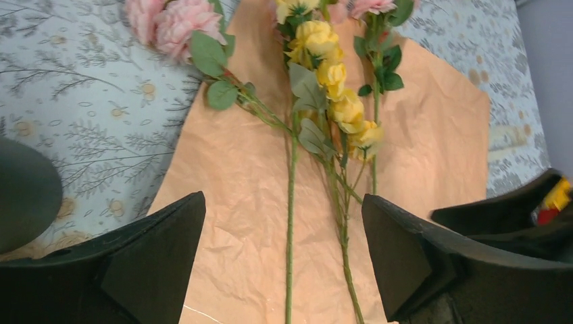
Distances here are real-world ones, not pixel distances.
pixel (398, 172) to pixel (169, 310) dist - 41.0 centimetres
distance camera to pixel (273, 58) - 39.6 centimetres
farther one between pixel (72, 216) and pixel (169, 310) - pixel (72, 216)
